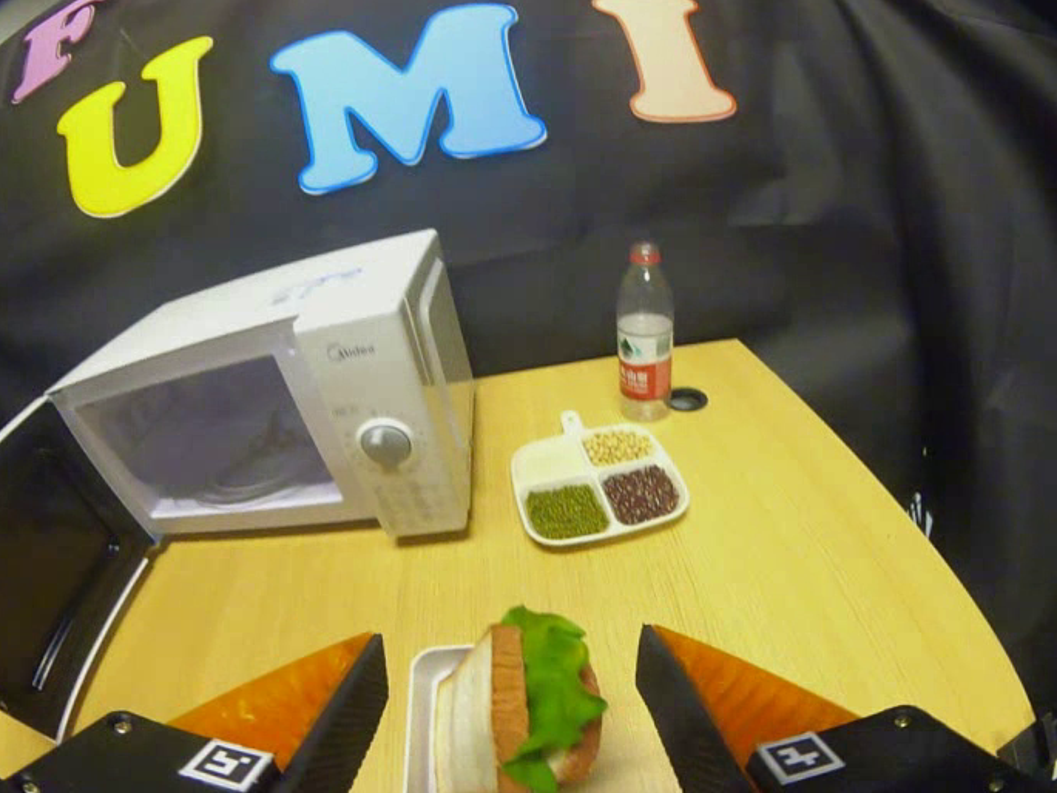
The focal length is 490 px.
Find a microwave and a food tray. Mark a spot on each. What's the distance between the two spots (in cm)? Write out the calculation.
Microwave: at (292, 394), depth ≈ 37.3 cm
Food tray: at (553, 463), depth ≈ 49.3 cm
Gap across the image ≈ 23.2 cm
Depth gap = 49.3 - 37.3 = 12.0 cm
Straight-line distance = √(gap across the image² + depth gap²) = √(23.2² + 12.0²) = 26.1 cm
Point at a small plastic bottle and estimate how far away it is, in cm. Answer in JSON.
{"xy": [642, 289], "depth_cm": 46.6}
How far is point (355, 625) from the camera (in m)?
0.374
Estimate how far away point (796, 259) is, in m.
0.604
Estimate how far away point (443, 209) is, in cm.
57.7
